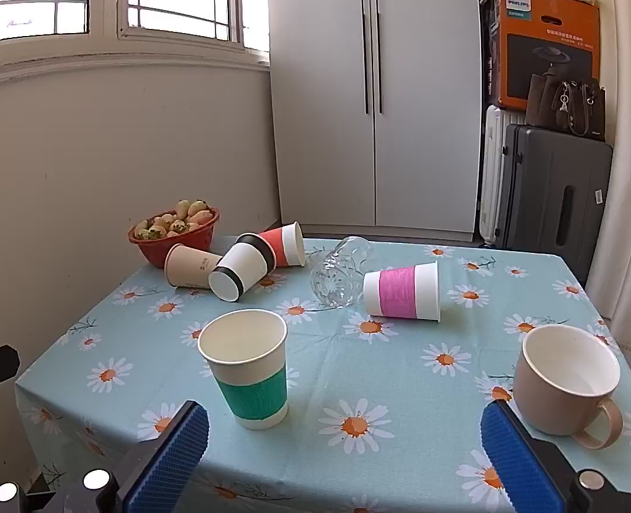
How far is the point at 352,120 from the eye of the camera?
65.50 inches

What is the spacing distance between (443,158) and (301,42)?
2.936ft

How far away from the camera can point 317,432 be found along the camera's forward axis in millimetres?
294

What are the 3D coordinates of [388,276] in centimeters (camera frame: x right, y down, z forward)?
(8.7, 2.4, 43.1)

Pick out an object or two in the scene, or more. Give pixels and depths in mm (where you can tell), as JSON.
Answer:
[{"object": "pink-banded cup", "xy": [403, 291], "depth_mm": 414}, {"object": "clear glass", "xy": [341, 273]}, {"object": "daisy cloth", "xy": [406, 377], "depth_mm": 350}, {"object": "black-banded cup", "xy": [241, 269], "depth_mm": 509}, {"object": "tan cup", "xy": [190, 266], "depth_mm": 538}, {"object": "green-banded paper cup", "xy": [249, 368], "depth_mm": 263}]

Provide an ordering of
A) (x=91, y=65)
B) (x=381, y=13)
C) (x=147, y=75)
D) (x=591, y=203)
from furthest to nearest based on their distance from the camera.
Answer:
(x=381, y=13)
(x=591, y=203)
(x=147, y=75)
(x=91, y=65)

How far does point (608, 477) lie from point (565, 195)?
3.700ft

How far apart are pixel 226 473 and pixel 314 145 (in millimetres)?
1680

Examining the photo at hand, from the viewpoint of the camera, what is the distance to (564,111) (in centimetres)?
96.6

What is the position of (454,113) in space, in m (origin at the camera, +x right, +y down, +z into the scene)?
(0.626, -0.686, 1.510)

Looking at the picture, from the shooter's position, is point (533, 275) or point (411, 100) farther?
point (411, 100)

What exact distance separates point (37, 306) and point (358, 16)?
5.496 feet

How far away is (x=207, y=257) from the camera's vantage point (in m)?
0.544

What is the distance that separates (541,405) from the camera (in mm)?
237

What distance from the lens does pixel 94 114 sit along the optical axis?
30.41 inches

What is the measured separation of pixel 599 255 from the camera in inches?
39.97

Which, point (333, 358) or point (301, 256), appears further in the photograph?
point (301, 256)

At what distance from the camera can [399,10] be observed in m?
1.374
